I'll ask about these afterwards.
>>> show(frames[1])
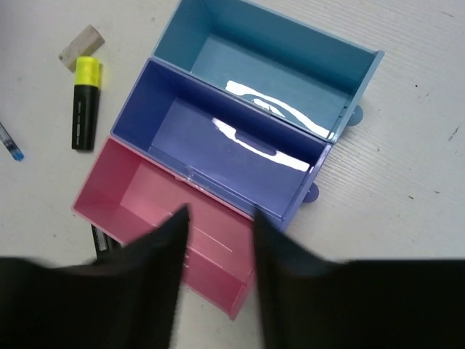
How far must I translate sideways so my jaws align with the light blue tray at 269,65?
Right by 42 mm.
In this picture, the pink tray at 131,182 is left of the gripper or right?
Left.
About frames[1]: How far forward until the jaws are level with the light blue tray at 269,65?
About 187 mm.
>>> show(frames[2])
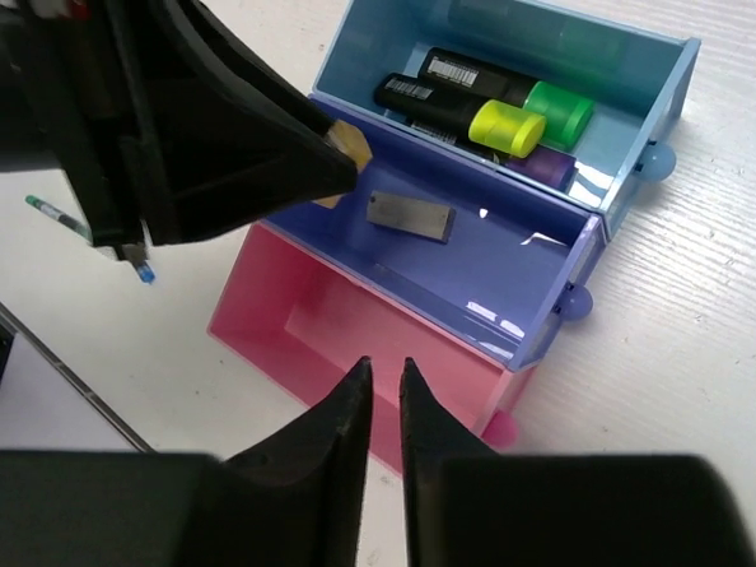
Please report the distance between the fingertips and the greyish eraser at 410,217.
About 171 mm.
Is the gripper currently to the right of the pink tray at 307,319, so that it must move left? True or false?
True.
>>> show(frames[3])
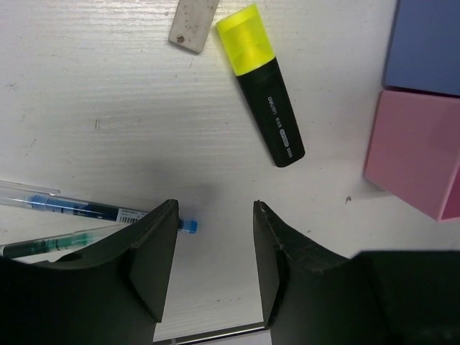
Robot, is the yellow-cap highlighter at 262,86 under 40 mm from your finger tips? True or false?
False.
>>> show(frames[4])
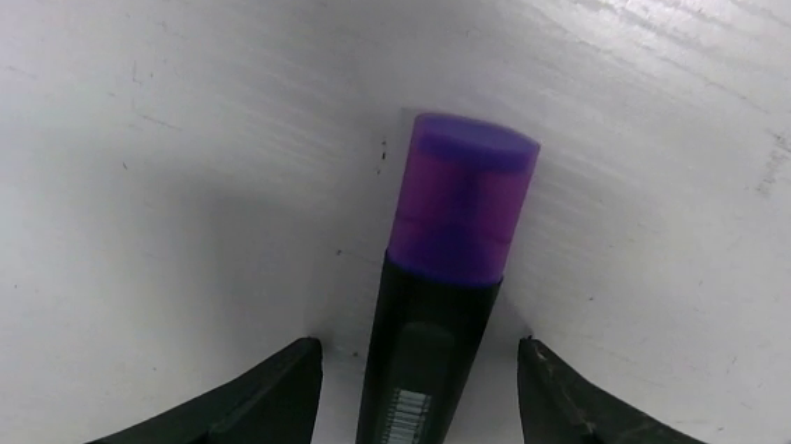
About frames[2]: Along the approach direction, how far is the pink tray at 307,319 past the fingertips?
About 132 mm.
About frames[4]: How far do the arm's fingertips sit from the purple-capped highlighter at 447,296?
About 34 mm.
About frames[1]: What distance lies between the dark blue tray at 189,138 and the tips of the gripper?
About 165 mm.
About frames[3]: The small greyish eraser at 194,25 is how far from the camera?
About 157 mm.
